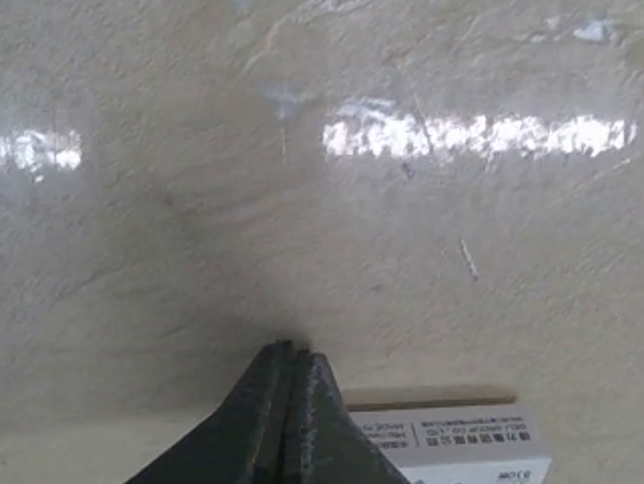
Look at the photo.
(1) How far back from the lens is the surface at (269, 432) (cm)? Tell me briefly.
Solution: The depth of the surface at (269, 432) is 10 cm.
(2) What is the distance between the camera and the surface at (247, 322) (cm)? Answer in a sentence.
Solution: From the viewpoint of this photo, the surface at (247, 322) is 15 cm away.
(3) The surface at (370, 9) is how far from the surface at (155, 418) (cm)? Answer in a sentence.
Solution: The direct distance between the surface at (155, 418) and the surface at (370, 9) works out to 9 cm.
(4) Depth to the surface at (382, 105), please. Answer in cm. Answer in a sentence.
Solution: The surface at (382, 105) lies at roughly 13 cm from the camera.
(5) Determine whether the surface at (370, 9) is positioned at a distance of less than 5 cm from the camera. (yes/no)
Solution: No.
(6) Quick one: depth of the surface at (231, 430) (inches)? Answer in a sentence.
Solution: The z-distance from the camera to the surface at (231, 430) is 4 in.
